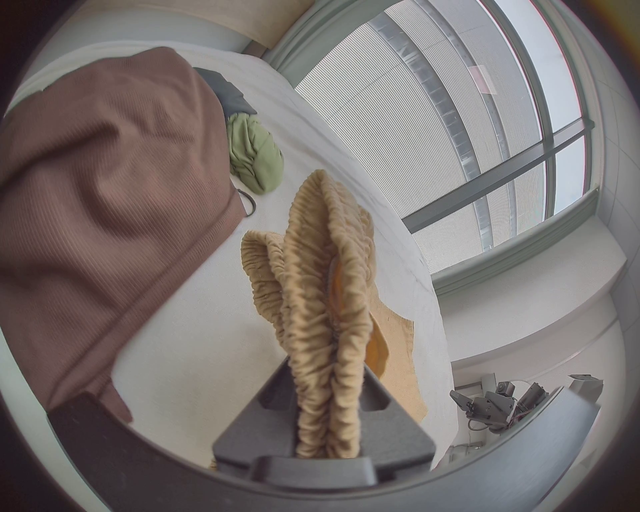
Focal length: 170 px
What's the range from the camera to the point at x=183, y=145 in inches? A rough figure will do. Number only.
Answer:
4
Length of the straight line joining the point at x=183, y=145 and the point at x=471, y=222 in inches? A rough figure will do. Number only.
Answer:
73
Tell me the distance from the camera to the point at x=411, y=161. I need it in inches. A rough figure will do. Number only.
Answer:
42
